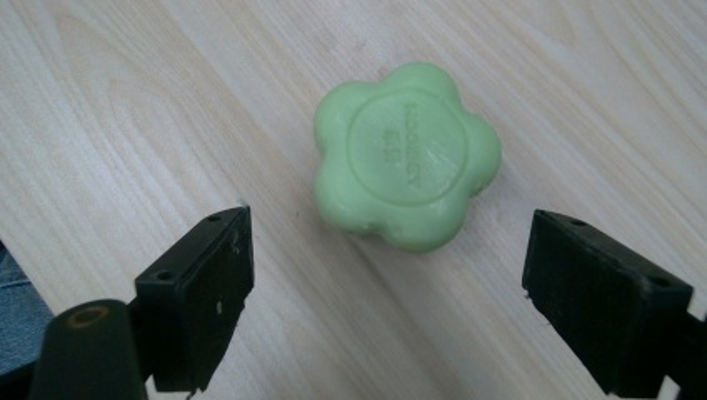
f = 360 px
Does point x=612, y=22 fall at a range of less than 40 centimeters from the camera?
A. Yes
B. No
A
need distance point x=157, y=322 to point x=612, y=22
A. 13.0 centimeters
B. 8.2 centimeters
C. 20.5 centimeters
C
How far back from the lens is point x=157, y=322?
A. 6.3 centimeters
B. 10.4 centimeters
A
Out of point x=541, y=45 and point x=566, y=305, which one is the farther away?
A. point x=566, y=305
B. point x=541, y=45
B
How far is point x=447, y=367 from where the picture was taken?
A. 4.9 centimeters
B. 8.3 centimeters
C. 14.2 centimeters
C
